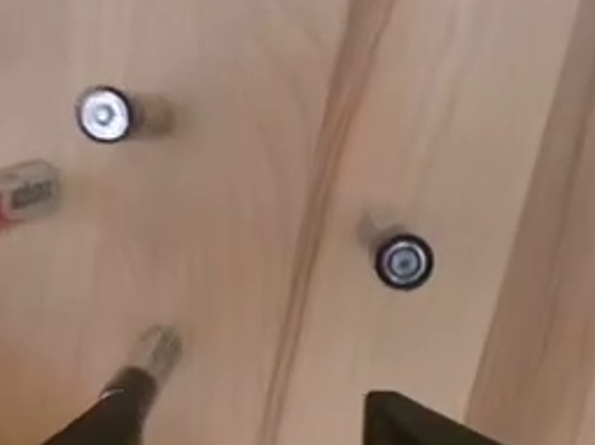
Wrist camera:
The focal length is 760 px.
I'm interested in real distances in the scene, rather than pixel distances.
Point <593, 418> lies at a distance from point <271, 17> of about 123 mm.
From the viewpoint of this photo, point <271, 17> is 182 mm away.
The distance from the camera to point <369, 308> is 189 mm.
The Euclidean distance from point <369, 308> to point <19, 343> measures 91 mm.
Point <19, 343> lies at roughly 190 mm from the camera.
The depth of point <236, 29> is 182 mm.
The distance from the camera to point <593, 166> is 185 mm.
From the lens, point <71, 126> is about 184 mm away.
